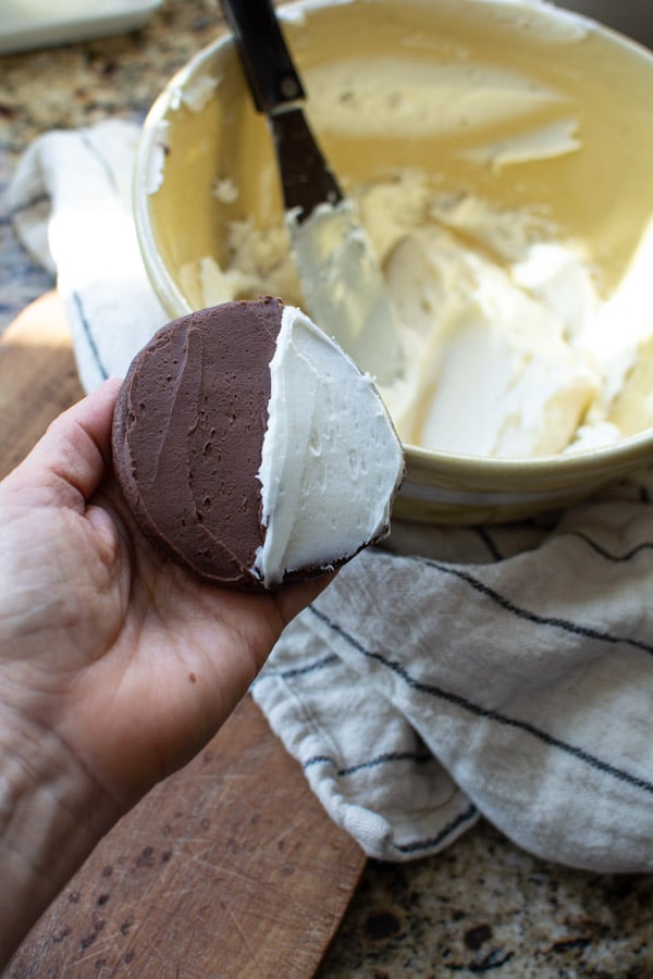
depth of the half-iced cookie seen at [255, 447] (m) = 0.344
depth of the chocolate icing seen at [200, 436] (m) = 0.348
depth of the white icing seen at [322, 454] (m) = 0.344
depth of the spot at pixel [179, 738] (m) = 0.346
